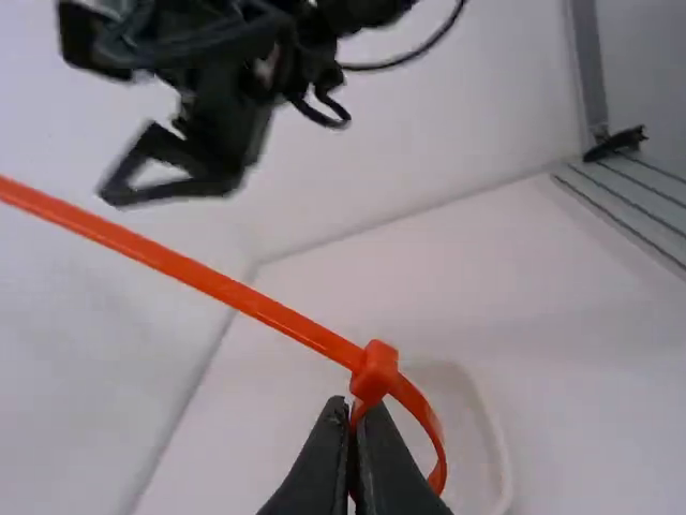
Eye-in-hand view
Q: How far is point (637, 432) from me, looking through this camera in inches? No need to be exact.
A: 14 inches
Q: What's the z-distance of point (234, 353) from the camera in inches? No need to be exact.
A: 28 inches
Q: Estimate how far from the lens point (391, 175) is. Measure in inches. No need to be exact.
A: 36 inches
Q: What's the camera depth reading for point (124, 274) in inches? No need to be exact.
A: 24 inches
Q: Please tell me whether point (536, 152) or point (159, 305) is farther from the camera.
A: point (536, 152)
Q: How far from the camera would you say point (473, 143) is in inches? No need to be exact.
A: 34 inches
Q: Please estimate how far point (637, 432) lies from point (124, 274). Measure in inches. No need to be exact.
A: 25 inches
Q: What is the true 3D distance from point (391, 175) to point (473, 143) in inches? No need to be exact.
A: 7 inches
